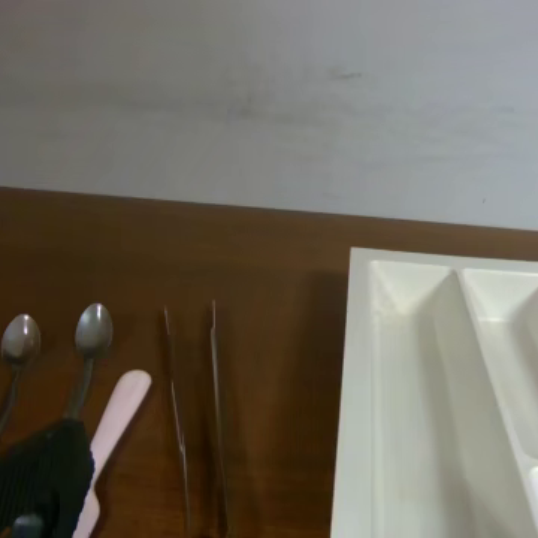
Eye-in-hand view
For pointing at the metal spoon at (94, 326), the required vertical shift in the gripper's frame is down.
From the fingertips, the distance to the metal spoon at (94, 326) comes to 32.8 centimeters.
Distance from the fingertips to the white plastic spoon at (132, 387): 27.6 centimeters.
